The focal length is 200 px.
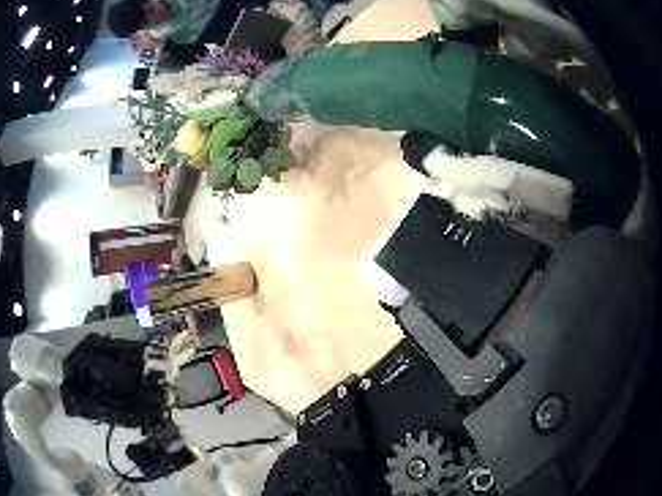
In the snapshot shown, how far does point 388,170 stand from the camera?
27.4 centimetres

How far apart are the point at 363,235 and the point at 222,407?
190.3cm

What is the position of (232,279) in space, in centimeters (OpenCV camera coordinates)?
(-24.2, 7.8, 47.0)

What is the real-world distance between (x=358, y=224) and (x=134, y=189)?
4718 mm

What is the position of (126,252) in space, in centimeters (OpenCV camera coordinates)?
(-351.0, 3.5, 246.7)

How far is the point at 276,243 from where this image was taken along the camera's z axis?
0.45m

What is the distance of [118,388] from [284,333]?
1.219ft

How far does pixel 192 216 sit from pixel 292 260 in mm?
3344

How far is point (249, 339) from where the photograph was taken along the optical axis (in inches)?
23.70

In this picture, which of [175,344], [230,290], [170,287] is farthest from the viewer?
[230,290]

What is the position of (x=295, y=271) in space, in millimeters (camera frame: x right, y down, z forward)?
(-71, 47, 417)

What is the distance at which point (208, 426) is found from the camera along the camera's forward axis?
4.331ft

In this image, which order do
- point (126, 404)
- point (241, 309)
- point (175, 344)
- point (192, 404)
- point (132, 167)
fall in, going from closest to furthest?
point (126, 404) < point (175, 344) < point (241, 309) < point (192, 404) < point (132, 167)

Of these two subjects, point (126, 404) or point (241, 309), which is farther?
point (241, 309)

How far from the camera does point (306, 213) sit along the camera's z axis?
378 mm

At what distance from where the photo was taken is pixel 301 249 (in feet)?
1.31

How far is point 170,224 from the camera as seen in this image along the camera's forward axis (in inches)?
126.21

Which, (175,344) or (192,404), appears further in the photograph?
(192,404)

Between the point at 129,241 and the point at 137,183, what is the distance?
1256 millimetres

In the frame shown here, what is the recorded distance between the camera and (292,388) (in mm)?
476

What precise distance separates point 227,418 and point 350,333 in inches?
85.58

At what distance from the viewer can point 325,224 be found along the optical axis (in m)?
0.35
